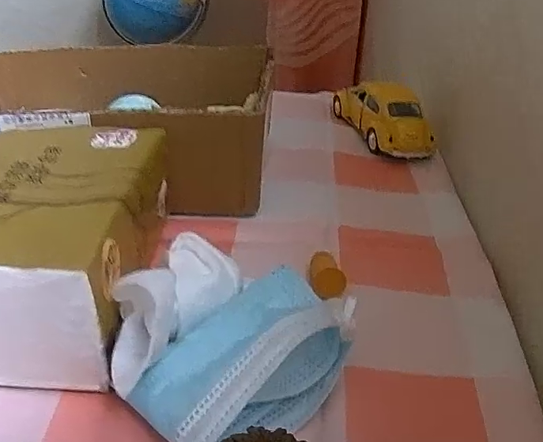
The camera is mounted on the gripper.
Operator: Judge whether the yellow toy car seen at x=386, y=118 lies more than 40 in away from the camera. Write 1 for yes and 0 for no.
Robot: 0
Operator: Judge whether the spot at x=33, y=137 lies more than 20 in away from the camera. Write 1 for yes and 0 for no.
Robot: 0
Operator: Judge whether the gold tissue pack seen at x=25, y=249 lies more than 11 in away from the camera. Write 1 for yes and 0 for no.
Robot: 0
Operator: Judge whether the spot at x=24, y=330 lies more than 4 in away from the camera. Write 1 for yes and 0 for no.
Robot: 1
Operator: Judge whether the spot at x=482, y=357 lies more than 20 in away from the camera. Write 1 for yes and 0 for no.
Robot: 0
